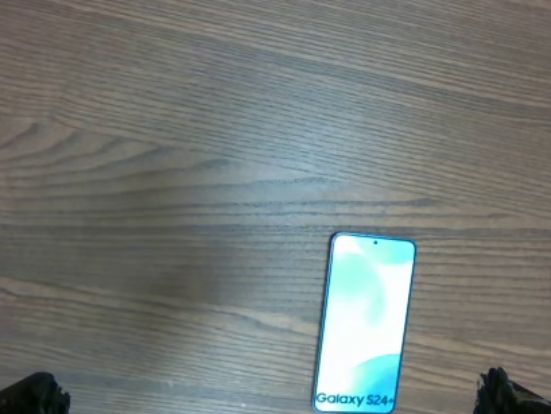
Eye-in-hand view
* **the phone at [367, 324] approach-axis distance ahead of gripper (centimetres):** 24
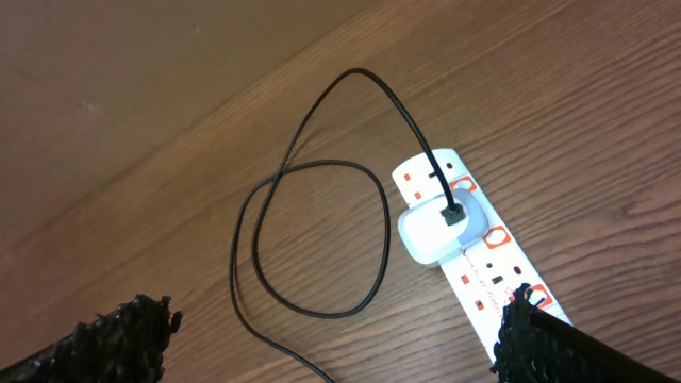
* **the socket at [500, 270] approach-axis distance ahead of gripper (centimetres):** 16
